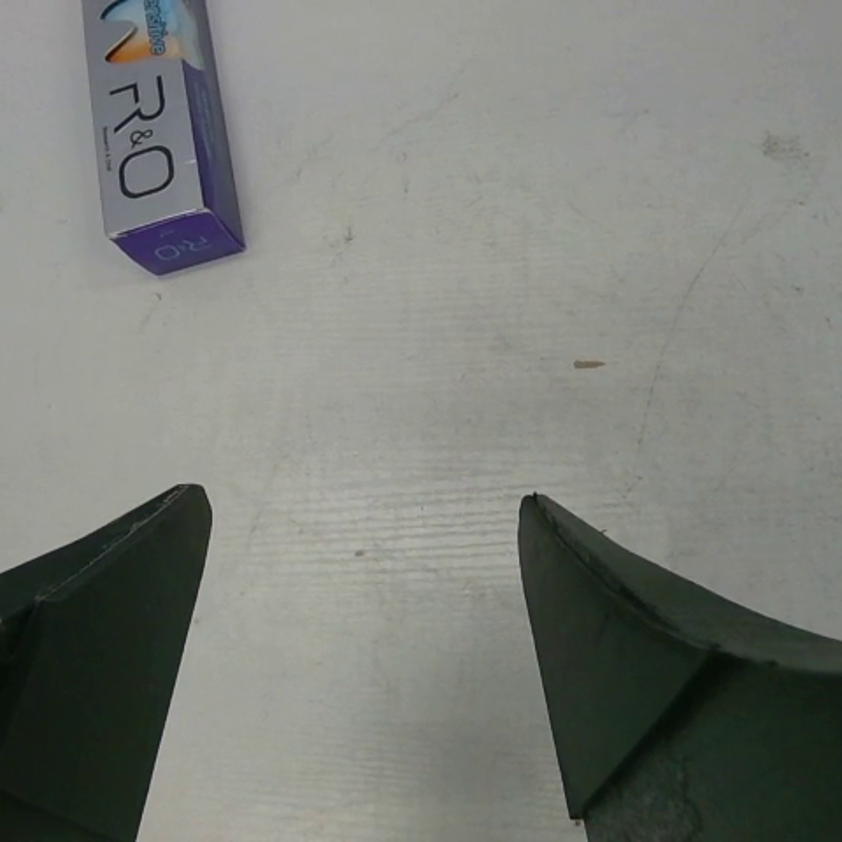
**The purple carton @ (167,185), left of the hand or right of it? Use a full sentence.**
To center on the purple carton @ (167,185), the arm must translate left.

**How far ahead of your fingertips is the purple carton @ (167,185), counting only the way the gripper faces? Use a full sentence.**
Along the tool axis, the purple carton @ (167,185) sits beyond the tool tip by 18.7 centimeters.

